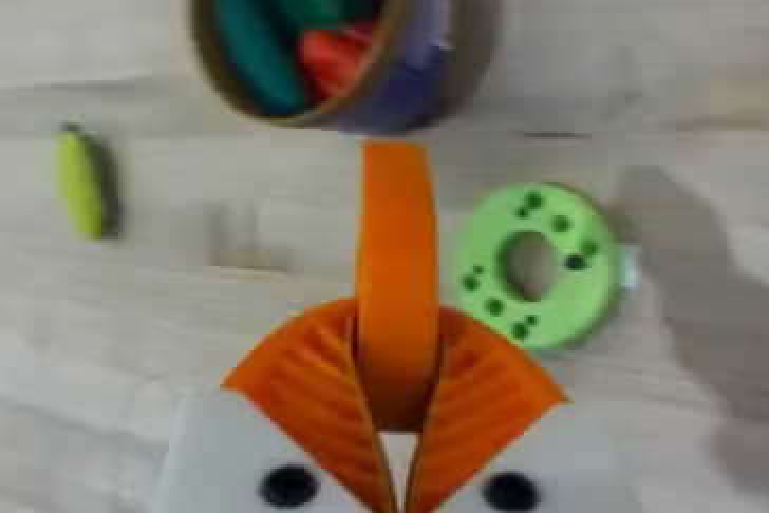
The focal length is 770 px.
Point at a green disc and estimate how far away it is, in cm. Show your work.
Pixel: (529, 207)
Edges: (468, 218), (609, 310)
Span in pixels = sqrt((609 - 468)**2 + (310 - 218)**2) = 168 px
Real span ~ 9.1 cm
Depth = focal length * real span / span in pixels = 770 * 9.1 / 168 = 41.7 cm
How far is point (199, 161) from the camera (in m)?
0.56
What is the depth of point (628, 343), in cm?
40.1
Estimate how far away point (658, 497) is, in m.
0.39
